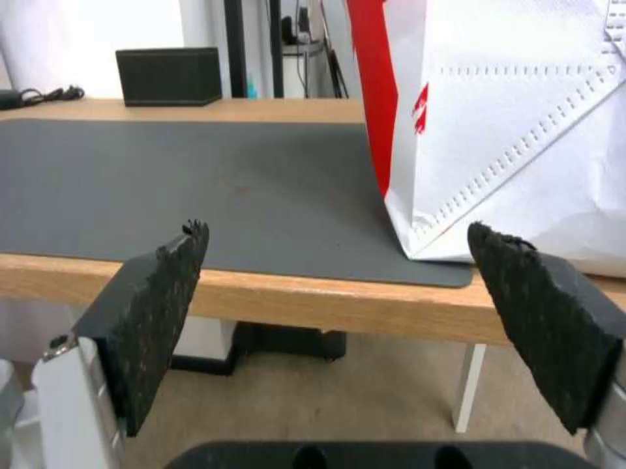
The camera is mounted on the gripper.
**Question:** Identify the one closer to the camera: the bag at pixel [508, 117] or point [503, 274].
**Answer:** It's point [503, 274].

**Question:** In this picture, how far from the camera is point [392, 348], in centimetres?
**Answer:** Looks like 128.6 centimetres.

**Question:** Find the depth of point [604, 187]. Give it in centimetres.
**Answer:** Maybe 19.3 centimetres.

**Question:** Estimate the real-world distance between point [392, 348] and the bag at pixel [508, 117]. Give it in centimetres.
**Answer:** I'd say 117.6 centimetres.

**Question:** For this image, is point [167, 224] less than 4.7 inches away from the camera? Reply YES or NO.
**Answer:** NO.

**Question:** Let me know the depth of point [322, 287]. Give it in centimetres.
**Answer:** 23.1 centimetres, roughly.

